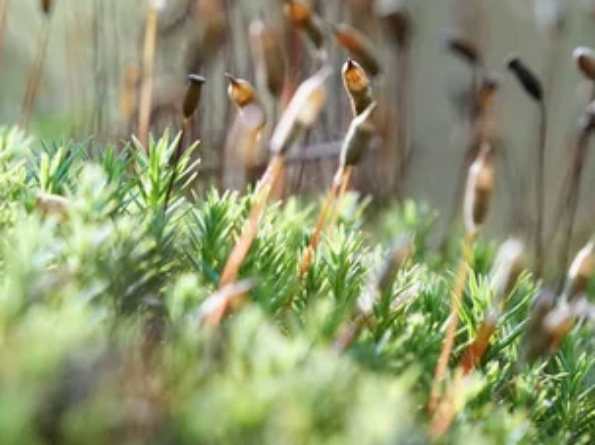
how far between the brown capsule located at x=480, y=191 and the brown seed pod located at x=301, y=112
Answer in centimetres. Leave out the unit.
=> 0.8
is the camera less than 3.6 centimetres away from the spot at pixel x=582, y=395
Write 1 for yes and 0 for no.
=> 0
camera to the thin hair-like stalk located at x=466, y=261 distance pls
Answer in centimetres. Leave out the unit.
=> 7.0
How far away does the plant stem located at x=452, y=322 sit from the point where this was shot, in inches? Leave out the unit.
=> 2.7
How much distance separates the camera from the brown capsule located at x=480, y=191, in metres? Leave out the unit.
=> 0.070
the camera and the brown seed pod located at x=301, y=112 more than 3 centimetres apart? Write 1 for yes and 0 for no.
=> 1
